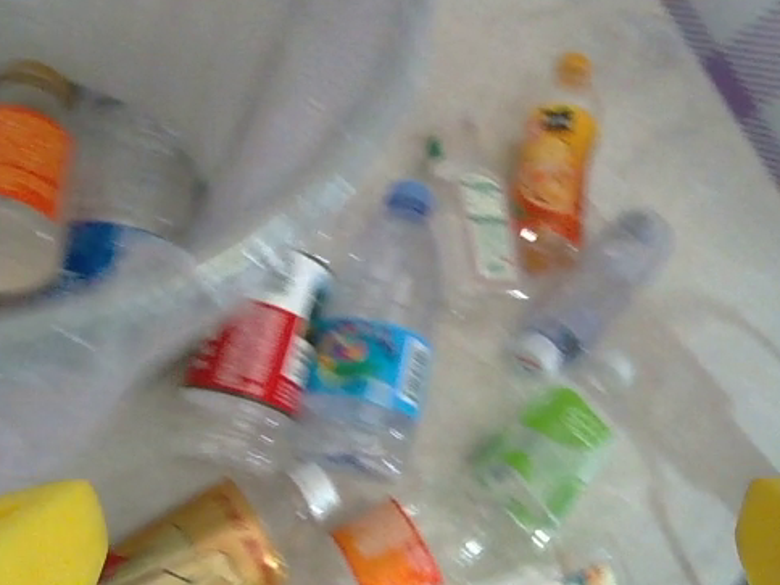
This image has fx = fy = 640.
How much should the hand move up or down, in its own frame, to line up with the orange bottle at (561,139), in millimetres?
49mm down.
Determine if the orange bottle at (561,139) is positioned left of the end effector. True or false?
False.
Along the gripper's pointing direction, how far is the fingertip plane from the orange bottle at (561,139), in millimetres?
420mm.
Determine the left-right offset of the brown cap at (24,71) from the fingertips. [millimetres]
223mm to the left.
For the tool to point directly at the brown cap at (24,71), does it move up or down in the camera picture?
Up.
